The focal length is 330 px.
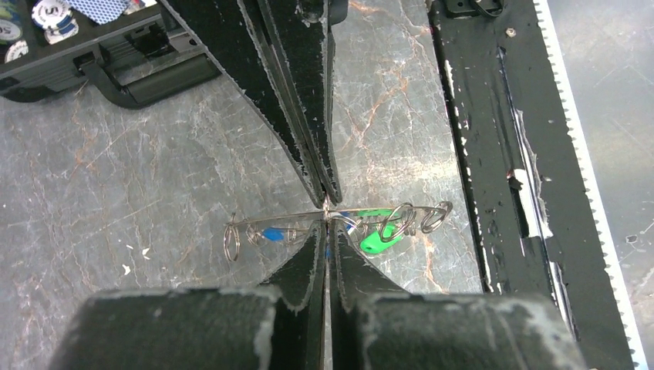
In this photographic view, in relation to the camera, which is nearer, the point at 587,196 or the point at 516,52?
the point at 587,196

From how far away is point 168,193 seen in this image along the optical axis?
349 millimetres

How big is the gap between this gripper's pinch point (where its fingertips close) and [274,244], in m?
0.199

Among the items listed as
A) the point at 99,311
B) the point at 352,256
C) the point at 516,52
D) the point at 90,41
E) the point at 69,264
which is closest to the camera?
the point at 99,311

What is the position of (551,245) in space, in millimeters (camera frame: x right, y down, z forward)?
(215, 58, 323)

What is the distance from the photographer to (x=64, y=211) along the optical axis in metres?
0.349

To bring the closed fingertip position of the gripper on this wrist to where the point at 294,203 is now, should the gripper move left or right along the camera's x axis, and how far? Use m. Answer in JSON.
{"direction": "left", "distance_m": 0.036}

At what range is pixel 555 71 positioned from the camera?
360mm

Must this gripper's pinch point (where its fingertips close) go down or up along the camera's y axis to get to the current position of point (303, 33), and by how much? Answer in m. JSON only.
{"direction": "up", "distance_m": 0.063}

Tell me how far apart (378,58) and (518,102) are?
158 mm

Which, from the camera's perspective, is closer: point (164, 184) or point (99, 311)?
point (99, 311)

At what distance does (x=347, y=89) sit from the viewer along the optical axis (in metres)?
0.366

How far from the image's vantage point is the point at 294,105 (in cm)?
11.2

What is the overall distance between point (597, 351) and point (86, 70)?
21.84 inches

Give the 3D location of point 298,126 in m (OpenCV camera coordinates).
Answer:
(-0.012, -0.021, 0.118)

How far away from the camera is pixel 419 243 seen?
33.2 cm

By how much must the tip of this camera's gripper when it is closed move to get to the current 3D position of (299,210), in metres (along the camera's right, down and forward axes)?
(-0.031, 0.006, 0.193)

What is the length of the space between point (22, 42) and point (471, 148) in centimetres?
47.5

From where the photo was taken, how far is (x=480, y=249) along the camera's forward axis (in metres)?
0.330

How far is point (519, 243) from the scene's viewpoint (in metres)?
0.328

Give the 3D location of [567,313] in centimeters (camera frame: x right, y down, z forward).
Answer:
(22.1, 12.0, 31.1)

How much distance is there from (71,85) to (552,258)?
0.526 m

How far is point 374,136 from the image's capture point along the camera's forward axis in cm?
35.5

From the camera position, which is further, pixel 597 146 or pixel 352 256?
pixel 597 146

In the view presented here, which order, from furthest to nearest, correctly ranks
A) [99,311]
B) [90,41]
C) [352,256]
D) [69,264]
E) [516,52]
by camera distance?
[516,52] > [69,264] > [90,41] > [352,256] > [99,311]

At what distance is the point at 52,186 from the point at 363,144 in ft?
1.102

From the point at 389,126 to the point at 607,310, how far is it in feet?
0.890
